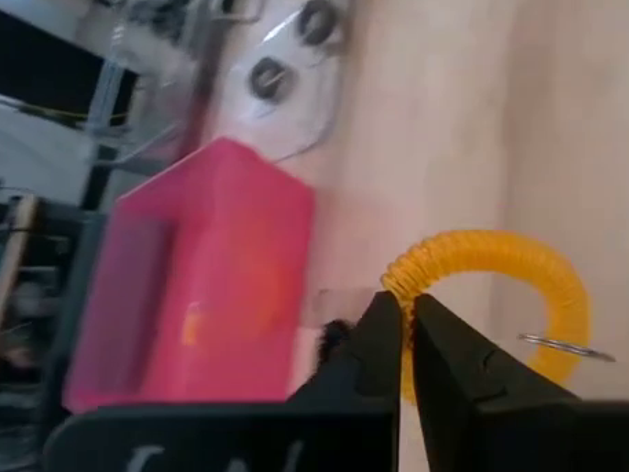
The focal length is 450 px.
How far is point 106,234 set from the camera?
460 mm

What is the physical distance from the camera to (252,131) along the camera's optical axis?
405mm

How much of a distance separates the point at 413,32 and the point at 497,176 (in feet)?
0.413

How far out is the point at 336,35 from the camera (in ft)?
1.106

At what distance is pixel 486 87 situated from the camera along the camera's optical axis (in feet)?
0.698

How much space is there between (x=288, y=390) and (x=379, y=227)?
0.111 m

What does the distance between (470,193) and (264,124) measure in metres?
0.233

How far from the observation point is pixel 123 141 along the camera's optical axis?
1.543 feet

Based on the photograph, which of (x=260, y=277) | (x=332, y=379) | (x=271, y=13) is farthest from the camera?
(x=271, y=13)

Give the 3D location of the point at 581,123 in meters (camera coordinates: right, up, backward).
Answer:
(0.108, 0.046, -0.168)

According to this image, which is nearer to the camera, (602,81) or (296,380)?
(602,81)

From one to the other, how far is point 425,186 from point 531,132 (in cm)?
6.0

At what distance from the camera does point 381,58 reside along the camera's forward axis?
286mm

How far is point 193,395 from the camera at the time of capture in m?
0.238

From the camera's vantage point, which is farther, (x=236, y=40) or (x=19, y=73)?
(x=19, y=73)

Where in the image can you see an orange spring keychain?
(503,266)

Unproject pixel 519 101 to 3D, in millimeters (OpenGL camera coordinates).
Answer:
(94, 62, -195)

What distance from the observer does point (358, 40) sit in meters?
0.311
